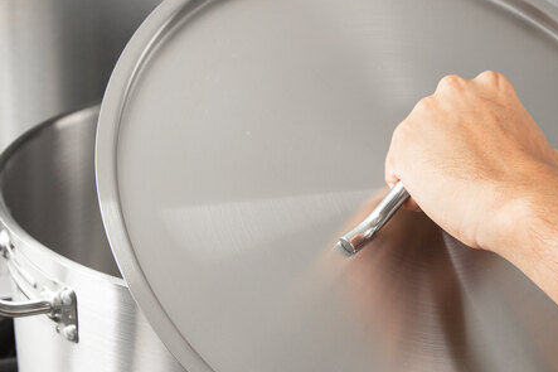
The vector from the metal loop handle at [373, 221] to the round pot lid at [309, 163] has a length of 52 millimetres.
